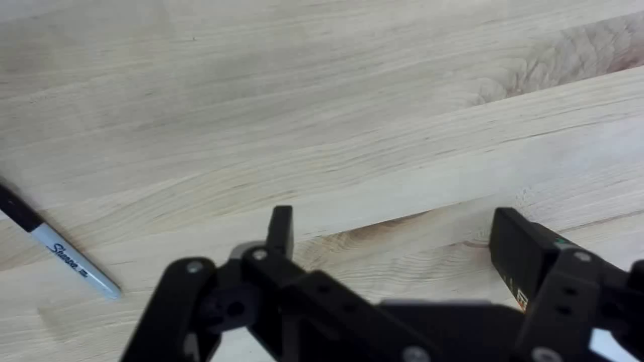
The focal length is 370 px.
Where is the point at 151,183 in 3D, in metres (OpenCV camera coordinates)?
(-0.136, 0.001, 0.289)

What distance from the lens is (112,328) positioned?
13.40 inches

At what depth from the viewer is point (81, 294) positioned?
32.2cm

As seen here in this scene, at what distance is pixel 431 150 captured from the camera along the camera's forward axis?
307 millimetres

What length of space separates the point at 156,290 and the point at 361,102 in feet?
0.723

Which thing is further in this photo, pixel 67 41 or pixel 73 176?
pixel 73 176

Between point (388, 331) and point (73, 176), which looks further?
point (73, 176)

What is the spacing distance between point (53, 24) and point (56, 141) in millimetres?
80

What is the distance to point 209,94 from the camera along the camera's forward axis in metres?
0.268

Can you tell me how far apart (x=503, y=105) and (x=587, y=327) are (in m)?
0.253

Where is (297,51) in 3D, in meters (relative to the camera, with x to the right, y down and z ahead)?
(-0.019, -0.094, 0.263)

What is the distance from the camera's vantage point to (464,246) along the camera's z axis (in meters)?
0.351

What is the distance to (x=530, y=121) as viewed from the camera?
30.7 cm

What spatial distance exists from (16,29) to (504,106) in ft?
1.153

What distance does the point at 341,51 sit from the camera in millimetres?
267

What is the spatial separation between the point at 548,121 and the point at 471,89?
7.8 cm

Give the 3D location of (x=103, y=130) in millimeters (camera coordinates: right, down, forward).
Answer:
(-161, -38, 270)

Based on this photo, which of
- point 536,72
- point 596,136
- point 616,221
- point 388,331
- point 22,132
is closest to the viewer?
point 388,331

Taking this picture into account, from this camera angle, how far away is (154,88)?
0.262m

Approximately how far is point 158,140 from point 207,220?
0.075 m

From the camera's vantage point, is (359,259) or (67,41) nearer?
(67,41)

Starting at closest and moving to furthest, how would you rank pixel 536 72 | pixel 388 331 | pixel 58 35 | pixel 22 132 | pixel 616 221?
pixel 388 331, pixel 58 35, pixel 22 132, pixel 536 72, pixel 616 221

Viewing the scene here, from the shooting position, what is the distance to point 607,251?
1.234 ft
